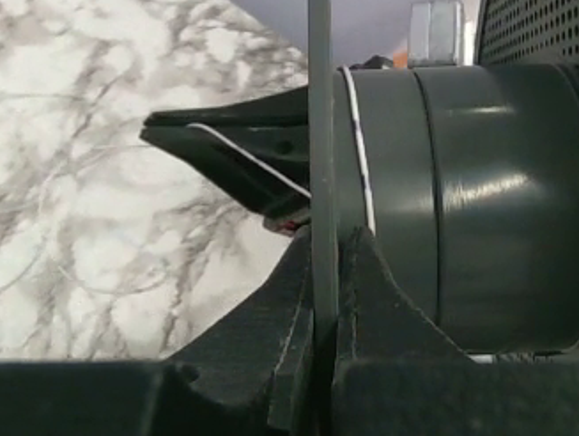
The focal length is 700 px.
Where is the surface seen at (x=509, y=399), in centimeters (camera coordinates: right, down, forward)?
(1.0, 0.8, 3.2)

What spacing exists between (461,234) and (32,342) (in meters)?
0.436

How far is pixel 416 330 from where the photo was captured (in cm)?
8.8

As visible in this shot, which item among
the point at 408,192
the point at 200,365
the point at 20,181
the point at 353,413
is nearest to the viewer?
the point at 353,413

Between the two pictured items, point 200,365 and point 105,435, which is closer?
point 105,435

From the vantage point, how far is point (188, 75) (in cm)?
72.9

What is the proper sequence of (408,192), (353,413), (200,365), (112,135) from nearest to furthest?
(353,413) → (200,365) → (408,192) → (112,135)

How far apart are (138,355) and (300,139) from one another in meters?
0.281

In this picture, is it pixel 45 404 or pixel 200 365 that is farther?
pixel 200 365

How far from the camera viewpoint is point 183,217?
64.0cm

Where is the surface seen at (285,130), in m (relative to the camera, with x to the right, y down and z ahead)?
(-0.001, -0.045, 0.354)

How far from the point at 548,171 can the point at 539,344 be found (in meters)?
0.046

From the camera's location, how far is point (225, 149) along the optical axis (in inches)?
14.61

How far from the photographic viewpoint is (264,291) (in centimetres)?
10.7

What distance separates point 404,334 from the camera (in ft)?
0.285

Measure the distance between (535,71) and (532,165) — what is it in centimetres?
3.1

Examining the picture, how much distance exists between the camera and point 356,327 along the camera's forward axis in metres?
0.091

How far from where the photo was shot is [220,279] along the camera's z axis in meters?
0.624

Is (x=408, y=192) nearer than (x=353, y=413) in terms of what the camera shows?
No

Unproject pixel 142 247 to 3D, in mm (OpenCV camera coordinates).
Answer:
(-122, 23, 607)

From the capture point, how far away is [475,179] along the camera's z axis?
6.60 inches

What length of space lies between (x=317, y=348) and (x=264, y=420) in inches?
1.49

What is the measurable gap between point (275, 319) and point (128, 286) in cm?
50.7
